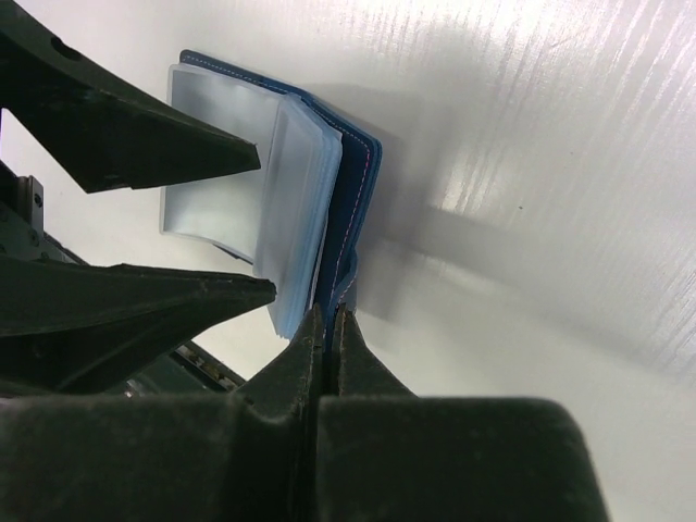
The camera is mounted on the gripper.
Input: Am I right that the spot at (543,350) is closer to the camera than the translucent pockets at (223,107), or not? Answer yes or no.
Output: Yes
Input: Distance from the spot at (197,392) to the translucent pockets at (223,107)? A rough figure will do. Reply in plain English.
Output: Somewhere around 223 millimeters.
Input: I'd like the distance from the camera to the spot at (266,99). A rough figure will do. Reply in plain English.
Output: It's 198 millimeters away.
Input: which one is more distant the spot at (303,293) or the spot at (197,392)
Reply in plain English.
Output: The spot at (197,392) is further.
Input: In terms of depth, which comes first from the camera: the spot at (376,301) or the spot at (674,331)? Reply in plain English.
Output: The spot at (674,331) is nearer the lens.
